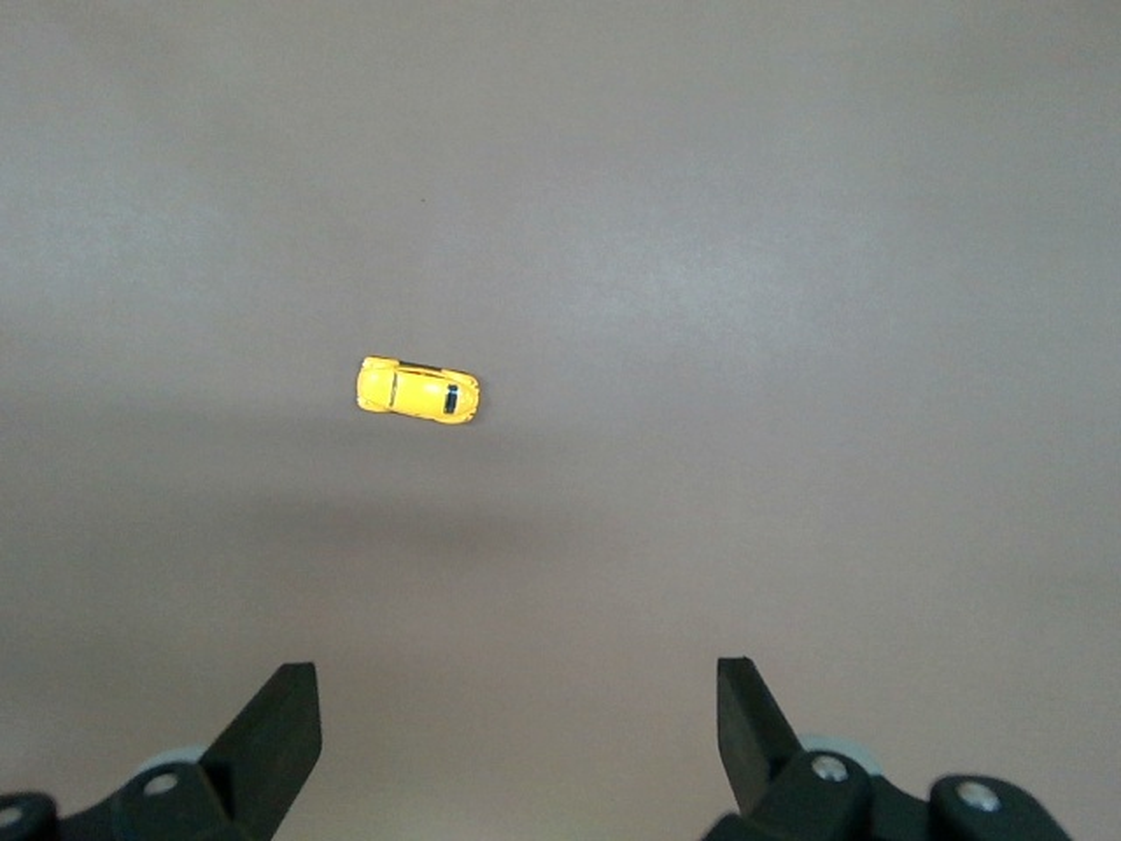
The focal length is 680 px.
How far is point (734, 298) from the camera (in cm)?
59.5
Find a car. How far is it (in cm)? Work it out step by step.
Position in the image: (417, 389)
Edges: (358, 381), (481, 400)
Apparent span = √((481 - 358)² + (400 - 381)²) = 124 px
Real span ≈ 10.5 cm
Depth = focal length · real span / apparent span = 680 · 10.5 / 124 = 57.6 cm
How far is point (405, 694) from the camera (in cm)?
64.1
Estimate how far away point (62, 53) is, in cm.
57.6
